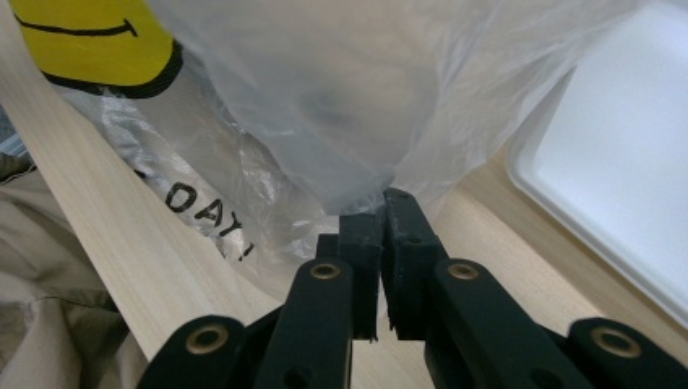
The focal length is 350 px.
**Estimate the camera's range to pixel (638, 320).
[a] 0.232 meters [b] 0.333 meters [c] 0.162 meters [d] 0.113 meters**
[c] 0.162 meters

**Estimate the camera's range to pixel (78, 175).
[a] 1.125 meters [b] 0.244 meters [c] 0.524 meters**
[b] 0.244 meters

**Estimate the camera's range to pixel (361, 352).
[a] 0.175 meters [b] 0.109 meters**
[a] 0.175 meters

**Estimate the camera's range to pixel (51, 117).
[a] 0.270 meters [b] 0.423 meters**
[a] 0.270 meters

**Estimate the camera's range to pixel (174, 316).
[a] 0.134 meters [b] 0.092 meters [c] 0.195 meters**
[c] 0.195 meters

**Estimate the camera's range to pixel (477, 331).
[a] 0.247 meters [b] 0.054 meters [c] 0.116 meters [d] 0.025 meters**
[b] 0.054 meters

